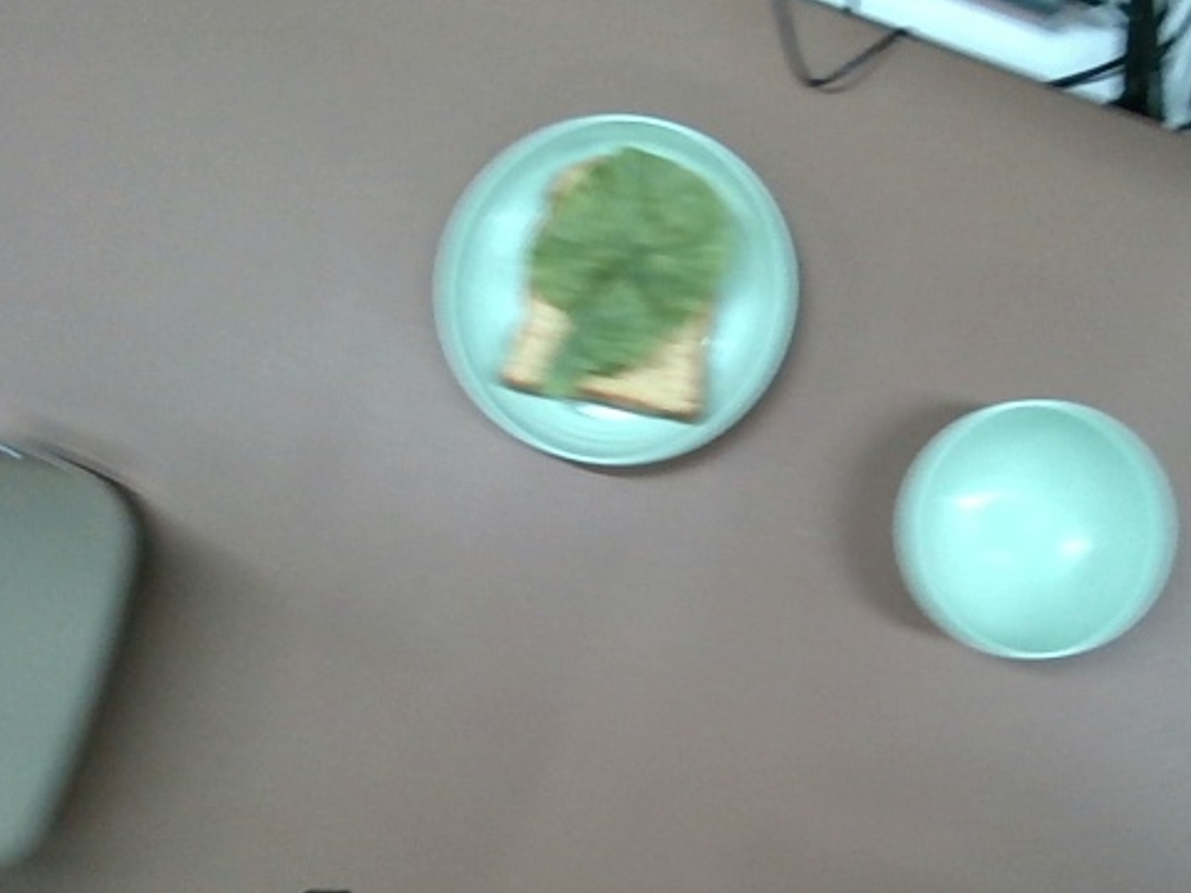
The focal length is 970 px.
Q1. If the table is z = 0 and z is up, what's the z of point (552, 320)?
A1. 2.5 centimetres

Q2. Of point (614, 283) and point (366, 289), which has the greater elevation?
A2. point (614, 283)

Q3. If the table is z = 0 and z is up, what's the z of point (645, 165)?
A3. 2.9 centimetres

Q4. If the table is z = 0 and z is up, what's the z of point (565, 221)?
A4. 2.6 centimetres

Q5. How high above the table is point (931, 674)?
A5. 0.0 centimetres

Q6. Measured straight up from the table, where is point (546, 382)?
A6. 3.1 centimetres

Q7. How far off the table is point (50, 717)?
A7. 4.3 centimetres

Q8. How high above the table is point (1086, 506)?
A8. 1.9 centimetres

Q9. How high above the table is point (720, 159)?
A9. 2.0 centimetres

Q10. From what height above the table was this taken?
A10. 56.2 centimetres

